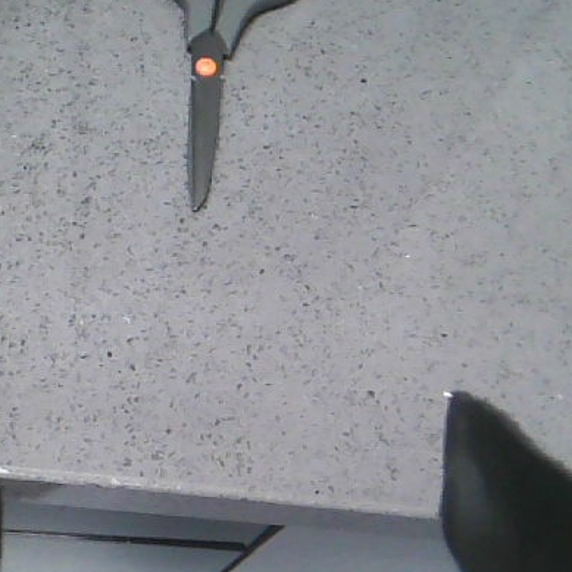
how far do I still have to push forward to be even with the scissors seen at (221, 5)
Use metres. 0.307
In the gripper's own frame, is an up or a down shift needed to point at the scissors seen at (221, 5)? up
